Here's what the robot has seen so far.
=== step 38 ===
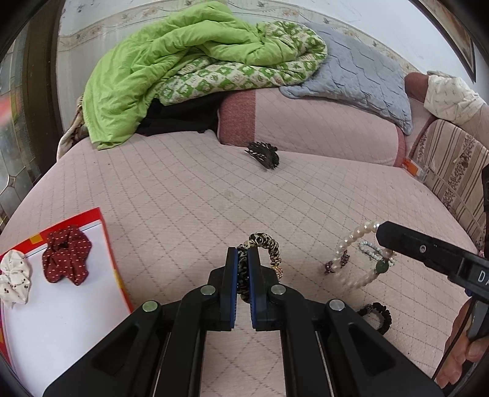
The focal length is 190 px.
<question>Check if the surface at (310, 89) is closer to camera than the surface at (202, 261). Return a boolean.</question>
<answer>false</answer>
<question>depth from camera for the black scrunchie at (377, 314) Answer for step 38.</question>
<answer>16.6 centimetres</answer>
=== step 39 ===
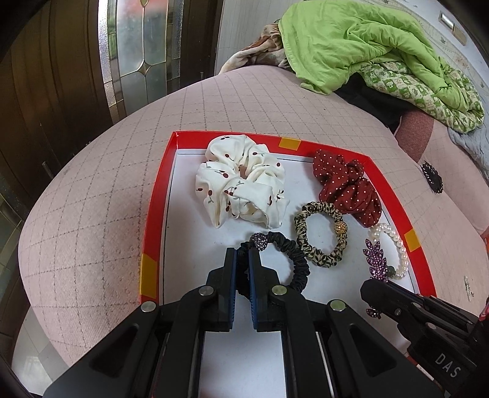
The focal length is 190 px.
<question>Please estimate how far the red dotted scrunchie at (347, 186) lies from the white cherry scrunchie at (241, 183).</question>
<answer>12.1 centimetres</answer>
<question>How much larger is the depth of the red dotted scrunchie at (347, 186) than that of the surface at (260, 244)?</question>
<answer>3.6 centimetres</answer>
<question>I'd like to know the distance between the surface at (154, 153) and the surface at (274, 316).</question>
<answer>19.8 centimetres</answer>
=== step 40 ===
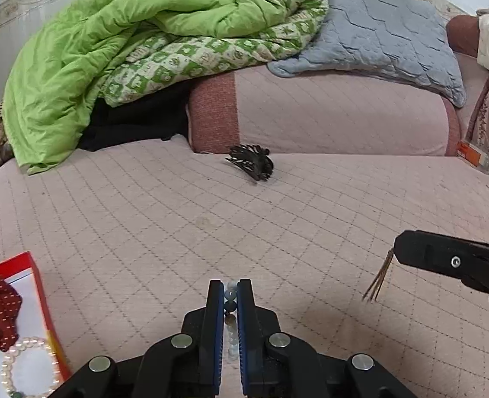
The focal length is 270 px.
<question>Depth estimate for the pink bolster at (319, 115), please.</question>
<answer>55.7 centimetres</answer>
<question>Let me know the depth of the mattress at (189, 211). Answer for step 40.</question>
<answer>35.1 centimetres</answer>
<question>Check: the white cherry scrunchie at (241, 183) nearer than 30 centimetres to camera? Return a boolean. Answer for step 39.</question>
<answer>true</answer>
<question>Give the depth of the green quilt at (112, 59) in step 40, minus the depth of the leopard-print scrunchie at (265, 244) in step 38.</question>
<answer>36.1 centimetres</answer>
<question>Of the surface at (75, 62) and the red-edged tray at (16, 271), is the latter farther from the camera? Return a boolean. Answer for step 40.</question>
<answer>false</answer>
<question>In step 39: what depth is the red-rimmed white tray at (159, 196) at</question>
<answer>13.3 centimetres</answer>
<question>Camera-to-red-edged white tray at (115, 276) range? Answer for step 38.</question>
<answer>14.7 centimetres</answer>
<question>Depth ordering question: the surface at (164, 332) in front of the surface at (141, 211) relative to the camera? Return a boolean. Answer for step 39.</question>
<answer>true</answer>
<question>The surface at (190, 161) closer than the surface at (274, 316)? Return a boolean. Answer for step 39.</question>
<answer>false</answer>
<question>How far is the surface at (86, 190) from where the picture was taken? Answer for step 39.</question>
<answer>15.0 centimetres</answer>
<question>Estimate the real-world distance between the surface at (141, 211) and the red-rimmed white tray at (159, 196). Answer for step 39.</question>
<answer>2.9 centimetres</answer>
